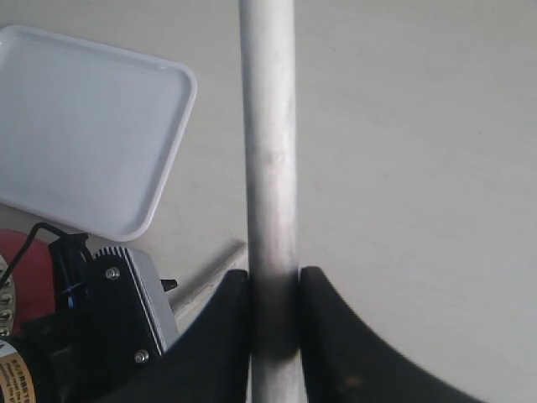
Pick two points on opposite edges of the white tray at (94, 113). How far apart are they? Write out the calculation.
Actual size: about 20.0 cm
Edge pixels: (58, 221), (102, 45)
Size in pixels = sqrt((102 - 58)^2 + (221 - 45)^2) = 181 px
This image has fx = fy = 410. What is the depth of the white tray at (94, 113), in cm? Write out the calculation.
Depth = focal length * actual size / size in pixels = 410 * 20.0 / 181 = 45.3 cm
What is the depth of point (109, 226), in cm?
42.8
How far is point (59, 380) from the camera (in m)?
0.212
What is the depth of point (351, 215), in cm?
39.6
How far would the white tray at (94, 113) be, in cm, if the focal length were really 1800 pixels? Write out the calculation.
Depth = focal length * actual size / size in pixels = 1800 * 20.0 / 181 = 198.9 cm
